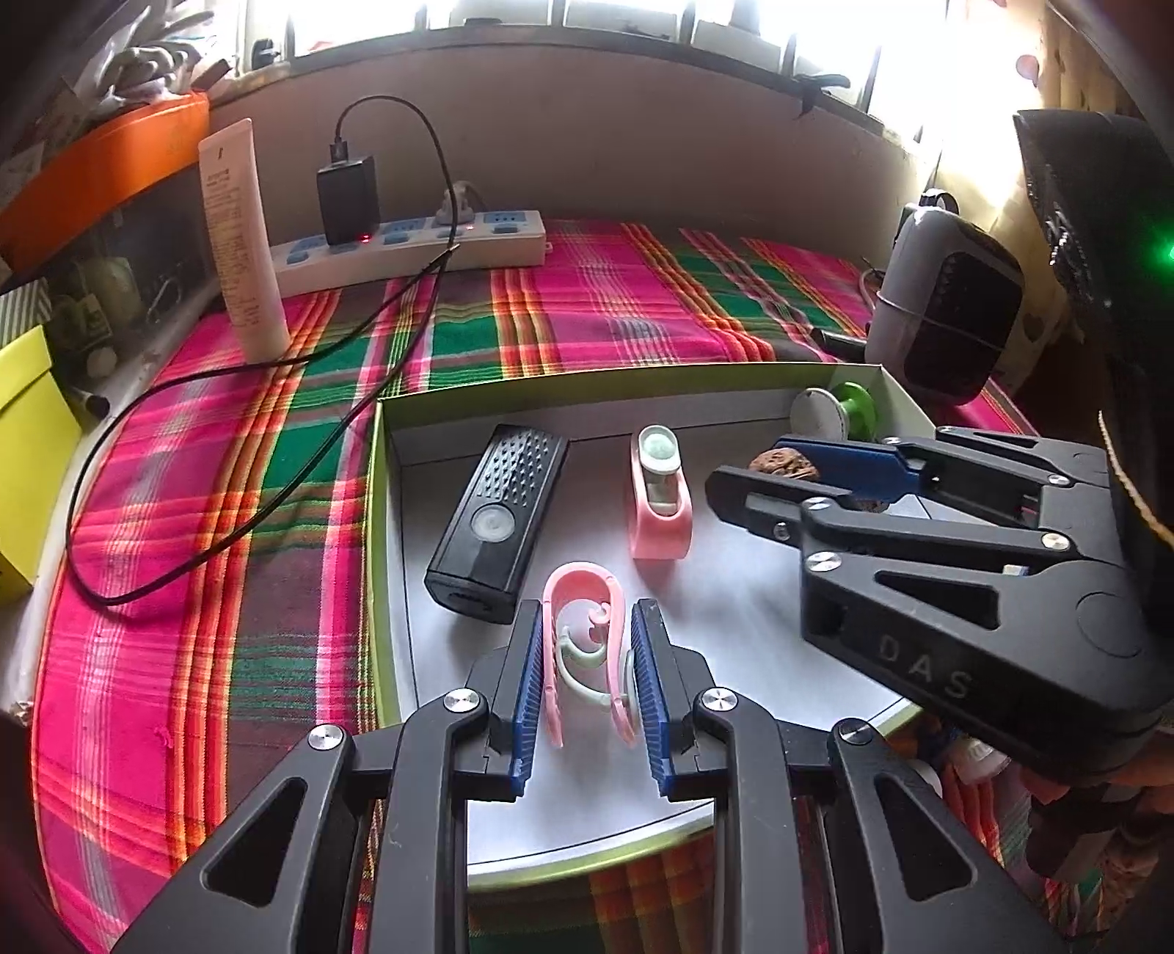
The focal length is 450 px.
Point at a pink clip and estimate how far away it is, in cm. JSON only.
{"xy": [662, 534], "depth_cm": 13.9}
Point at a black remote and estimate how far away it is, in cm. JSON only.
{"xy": [478, 564], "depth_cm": 12.0}
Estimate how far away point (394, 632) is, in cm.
11.0
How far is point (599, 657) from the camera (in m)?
0.112
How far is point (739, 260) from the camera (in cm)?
36.6
